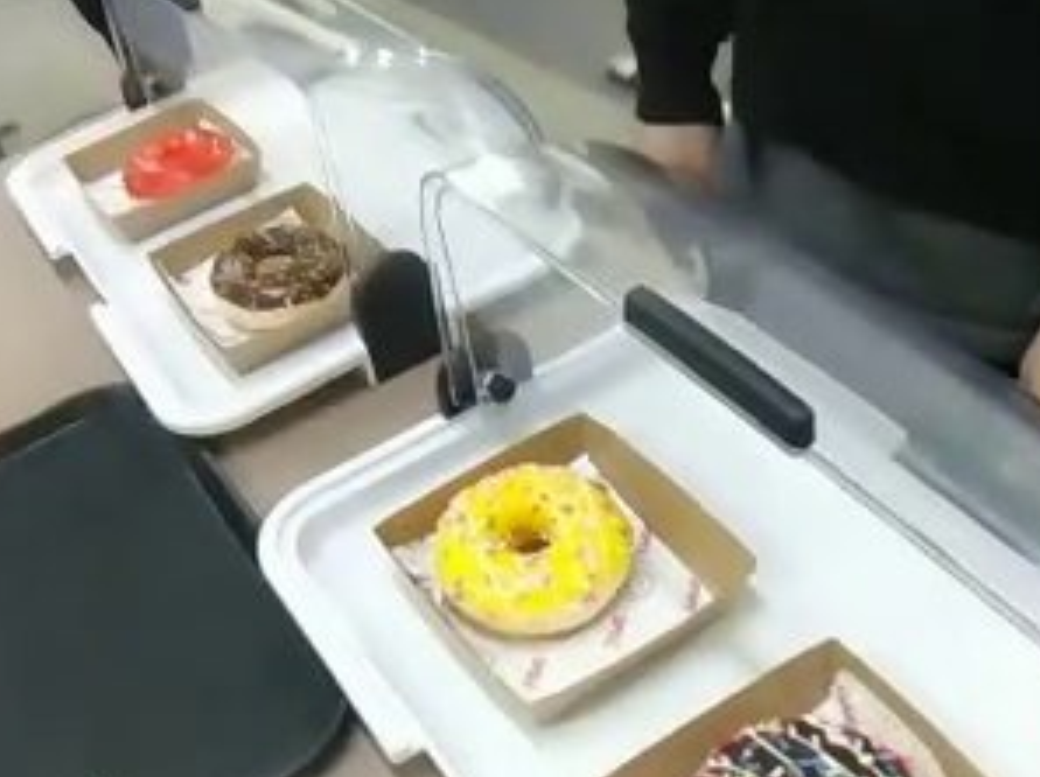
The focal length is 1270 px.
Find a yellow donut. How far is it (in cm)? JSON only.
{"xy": [534, 544], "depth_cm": 61.3}
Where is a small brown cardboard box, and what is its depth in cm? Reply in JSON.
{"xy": [667, 509], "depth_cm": 60.2}
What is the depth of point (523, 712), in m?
0.547
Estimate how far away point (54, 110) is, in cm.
310.2
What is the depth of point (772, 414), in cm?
38.7
